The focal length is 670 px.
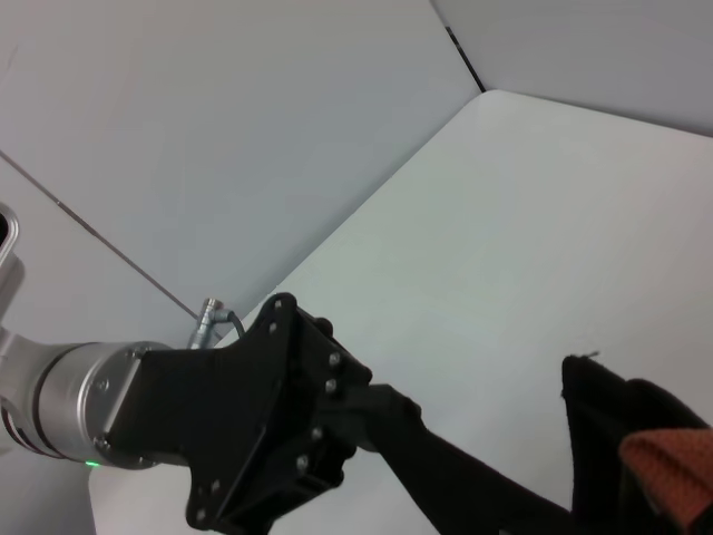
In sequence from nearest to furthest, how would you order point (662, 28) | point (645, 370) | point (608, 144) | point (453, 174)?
point (645, 370), point (662, 28), point (608, 144), point (453, 174)

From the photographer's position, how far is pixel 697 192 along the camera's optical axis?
1.568 ft

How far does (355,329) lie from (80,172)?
29.2 cm

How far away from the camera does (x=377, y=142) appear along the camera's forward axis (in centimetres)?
75.1

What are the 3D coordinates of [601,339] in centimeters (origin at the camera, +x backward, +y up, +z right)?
(-44.2, -4.6, 15.4)

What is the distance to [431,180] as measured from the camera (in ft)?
2.242

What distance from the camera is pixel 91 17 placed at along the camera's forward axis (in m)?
0.582

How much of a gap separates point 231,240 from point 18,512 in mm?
371

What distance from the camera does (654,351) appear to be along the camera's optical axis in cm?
41.5

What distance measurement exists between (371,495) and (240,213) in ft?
1.137

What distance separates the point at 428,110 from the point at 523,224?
25.8 cm

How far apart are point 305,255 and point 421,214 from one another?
17.1 cm

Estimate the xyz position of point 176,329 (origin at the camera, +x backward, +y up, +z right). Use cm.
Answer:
(-72.7, -6.5, -20.2)

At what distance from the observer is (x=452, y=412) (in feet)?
1.546

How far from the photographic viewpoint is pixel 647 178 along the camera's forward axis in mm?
513

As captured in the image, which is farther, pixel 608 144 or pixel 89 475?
pixel 89 475

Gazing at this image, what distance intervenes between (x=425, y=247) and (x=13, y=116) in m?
0.373

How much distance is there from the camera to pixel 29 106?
58.5 centimetres

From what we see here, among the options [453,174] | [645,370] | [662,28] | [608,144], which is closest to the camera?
[645,370]

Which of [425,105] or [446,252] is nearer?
[446,252]

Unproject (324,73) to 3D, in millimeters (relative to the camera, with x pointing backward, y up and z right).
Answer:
(-695, 202, -41)

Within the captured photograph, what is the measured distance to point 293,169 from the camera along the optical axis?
0.718 metres

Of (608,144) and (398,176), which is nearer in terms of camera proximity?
(608,144)
